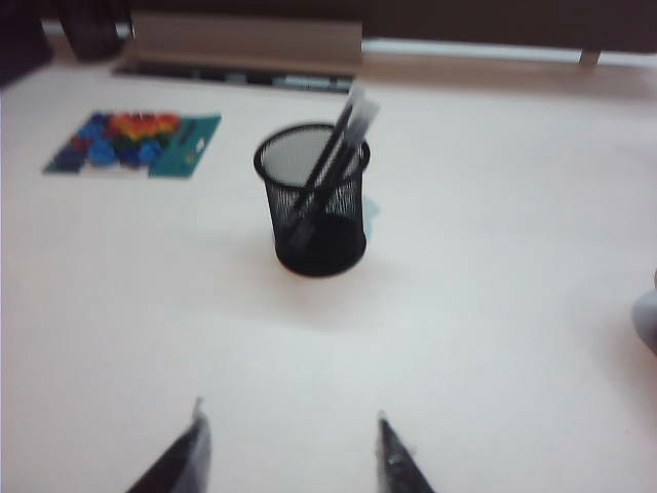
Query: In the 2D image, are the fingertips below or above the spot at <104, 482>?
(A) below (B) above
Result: B
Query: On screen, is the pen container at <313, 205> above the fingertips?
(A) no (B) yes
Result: B
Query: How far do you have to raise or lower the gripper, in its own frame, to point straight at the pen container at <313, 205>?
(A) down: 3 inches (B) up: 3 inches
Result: A
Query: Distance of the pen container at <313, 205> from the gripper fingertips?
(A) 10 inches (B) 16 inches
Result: A
